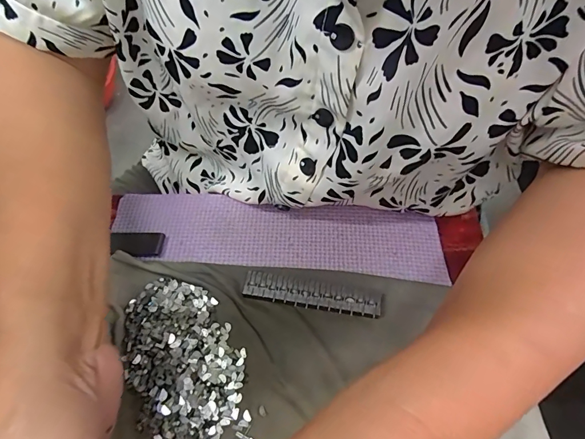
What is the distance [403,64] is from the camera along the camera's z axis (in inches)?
6.79

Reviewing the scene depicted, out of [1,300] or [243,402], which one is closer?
[1,300]

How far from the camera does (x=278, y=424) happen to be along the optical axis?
23.5 centimetres

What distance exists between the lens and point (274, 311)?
0.275m

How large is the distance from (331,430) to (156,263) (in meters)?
0.206

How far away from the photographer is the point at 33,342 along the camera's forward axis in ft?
0.480

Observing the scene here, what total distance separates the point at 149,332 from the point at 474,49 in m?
0.252

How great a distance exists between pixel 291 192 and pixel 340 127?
0.220 feet

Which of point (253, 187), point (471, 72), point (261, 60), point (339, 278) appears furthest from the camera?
point (253, 187)

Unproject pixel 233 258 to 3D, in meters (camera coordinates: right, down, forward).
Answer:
(-0.047, 0.031, 0.300)

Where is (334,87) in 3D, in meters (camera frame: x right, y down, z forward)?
(0.023, -0.071, 0.204)

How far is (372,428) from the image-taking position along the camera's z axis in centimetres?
11.7

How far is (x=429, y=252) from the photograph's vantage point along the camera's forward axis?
0.303 metres

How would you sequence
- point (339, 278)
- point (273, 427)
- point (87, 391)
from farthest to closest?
point (339, 278), point (273, 427), point (87, 391)

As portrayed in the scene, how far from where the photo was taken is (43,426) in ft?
0.439

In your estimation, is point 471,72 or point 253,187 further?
point 253,187

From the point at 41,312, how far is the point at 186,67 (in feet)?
0.509

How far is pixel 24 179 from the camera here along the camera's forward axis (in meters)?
0.190

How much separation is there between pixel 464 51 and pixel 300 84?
0.086m

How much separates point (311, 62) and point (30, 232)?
0.162 metres

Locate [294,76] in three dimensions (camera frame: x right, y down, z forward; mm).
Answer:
(1, -81, 215)

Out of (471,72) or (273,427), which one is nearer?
(471,72)

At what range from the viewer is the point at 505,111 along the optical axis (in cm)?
19.8
